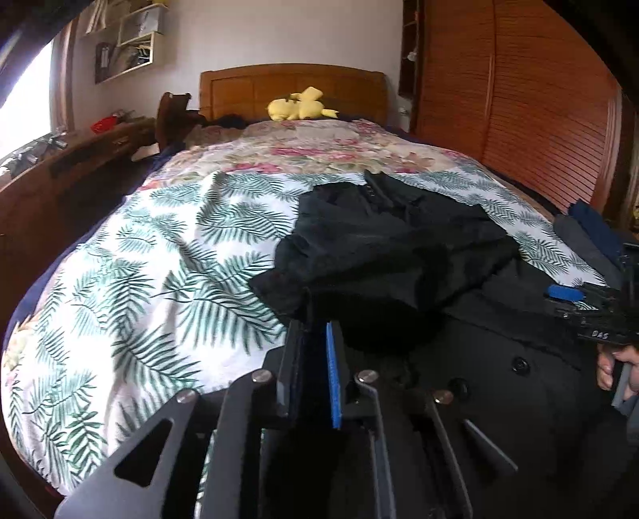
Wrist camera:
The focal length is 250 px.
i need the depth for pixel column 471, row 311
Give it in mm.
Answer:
251 mm
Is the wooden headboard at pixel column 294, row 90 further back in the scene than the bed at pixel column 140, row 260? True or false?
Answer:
True
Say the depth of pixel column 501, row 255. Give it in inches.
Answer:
13.4 in
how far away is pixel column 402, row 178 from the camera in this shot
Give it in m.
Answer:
0.702 m
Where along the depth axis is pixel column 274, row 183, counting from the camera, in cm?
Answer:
60.7 cm
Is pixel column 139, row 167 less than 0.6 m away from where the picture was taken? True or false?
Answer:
False
